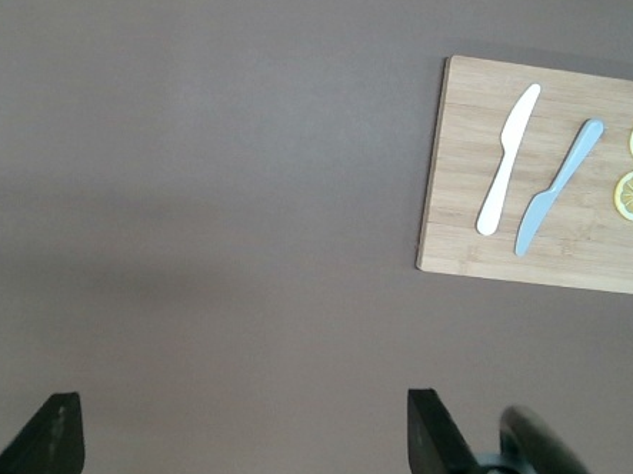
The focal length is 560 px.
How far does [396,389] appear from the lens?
0.657 metres

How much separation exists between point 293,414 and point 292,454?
0.159 ft

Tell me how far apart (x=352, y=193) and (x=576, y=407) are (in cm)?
37.6

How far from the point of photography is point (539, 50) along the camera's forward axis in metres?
0.616

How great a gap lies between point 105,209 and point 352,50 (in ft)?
1.041

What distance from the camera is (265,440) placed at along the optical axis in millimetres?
646

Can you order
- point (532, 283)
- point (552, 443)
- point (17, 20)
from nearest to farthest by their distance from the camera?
1. point (552, 443)
2. point (17, 20)
3. point (532, 283)

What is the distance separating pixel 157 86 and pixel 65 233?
0.615ft

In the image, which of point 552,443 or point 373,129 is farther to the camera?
point 373,129

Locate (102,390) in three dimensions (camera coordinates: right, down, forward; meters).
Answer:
(-0.239, 0.171, 0.612)

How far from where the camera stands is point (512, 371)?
0.672 metres

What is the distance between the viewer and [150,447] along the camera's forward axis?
2.065ft

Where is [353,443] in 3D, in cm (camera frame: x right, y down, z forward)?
(4.2, 23.8, 66.1)

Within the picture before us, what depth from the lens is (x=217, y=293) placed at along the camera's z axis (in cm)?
61.2

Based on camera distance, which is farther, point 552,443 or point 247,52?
point 247,52

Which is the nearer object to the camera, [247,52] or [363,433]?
[247,52]

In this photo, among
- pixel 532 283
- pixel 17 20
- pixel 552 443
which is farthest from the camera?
pixel 532 283

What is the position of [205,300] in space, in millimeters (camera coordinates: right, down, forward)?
(-124, 70, 611)

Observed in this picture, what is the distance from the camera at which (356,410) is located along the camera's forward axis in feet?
2.148

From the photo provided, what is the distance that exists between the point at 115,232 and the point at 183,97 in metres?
0.163

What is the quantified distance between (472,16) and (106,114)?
16.18 inches

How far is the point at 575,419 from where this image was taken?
0.693 metres

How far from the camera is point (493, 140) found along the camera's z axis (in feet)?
2.005
